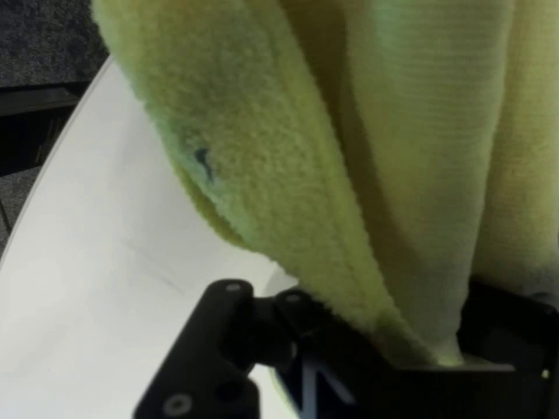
Measure how far the spot at pixel (398,338) and the spot at pixel (351,53) are from each other. (in centimeters) 7.2cm
Measure how far the spot at pixel (89,194) and the spot at pixel (18,84) are from each other. (in centimeters) 112.6cm
Measure how far the spot at pixel (225,99) and the spot at pixel (89,201) are from each other. (in centimeters) 12.5cm
Give me the depth of the spot at pixel (351,53). (in centimeters) 10.7cm
Does the spot at pixel (89,201) lie beyond 28cm of the camera? no
the depth at the spot at pixel (18,84)? (in centimeters) 112.2cm
